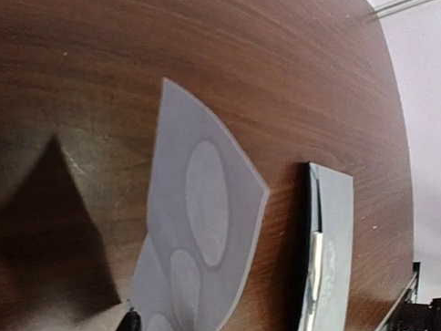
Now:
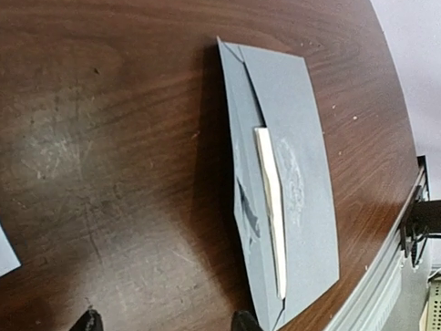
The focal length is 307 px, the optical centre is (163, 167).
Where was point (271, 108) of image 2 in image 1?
[327, 218]
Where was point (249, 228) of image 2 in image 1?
[306, 307]
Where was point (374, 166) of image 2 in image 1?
[379, 268]
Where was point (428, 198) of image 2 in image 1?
[415, 301]
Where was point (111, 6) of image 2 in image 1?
[251, 122]
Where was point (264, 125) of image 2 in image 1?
[320, 230]
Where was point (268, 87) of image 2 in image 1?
[327, 201]
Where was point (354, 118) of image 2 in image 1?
[374, 227]
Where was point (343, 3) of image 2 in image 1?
[385, 123]
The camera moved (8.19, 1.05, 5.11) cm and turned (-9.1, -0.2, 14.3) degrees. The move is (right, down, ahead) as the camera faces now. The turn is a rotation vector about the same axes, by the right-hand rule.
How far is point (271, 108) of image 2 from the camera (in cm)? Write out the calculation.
Match in image 1: (327, 218)
Lens distortion: too large to triangulate
Depth by eye ≈ 22.0 cm
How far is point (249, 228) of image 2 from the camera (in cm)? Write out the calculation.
Match in image 1: (306, 307)
Lens distortion: too large to triangulate
Depth by eye ≈ 16.9 cm
